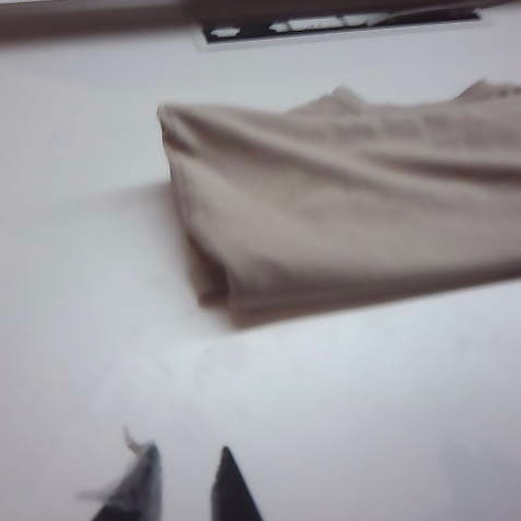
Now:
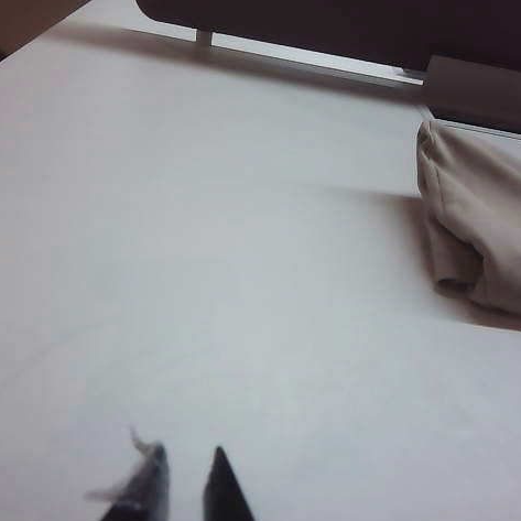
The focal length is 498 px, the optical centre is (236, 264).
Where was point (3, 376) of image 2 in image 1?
out of view
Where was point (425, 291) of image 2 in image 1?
[188, 312]
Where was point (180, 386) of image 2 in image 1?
out of view
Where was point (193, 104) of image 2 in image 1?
out of view
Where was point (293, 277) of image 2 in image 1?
[53, 349]
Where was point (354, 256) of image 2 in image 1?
[116, 293]
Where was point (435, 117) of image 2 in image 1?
[206, 42]
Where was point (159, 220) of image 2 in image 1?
out of view
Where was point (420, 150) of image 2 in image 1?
[164, 141]
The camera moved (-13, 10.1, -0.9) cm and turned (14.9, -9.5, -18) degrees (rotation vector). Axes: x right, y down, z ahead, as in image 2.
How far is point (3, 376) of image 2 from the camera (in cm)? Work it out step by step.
Same point in image 1: out of view, so can't triangulate
Estimated depth ≈ 24.3 cm
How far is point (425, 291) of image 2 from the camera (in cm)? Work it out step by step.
Same point in image 1: (188, 312)
Lens distortion: small
With the camera's turn undone = (188, 312) rotated by (-14.9, 9.5, 18) degrees = (235, 441)
Disparity in x = 235 − 425 = -190 px
Pixels from centre = 235 − 236 = -1 px
Depth = (focal length × move right − pixels from centre × move ahead) / disparity = (498 × (-13) − (-1) × (-0.9)) / (-190) = (-6474 − 0.9) / (-190) = -6474.9 / (-190) = 34.1 cm
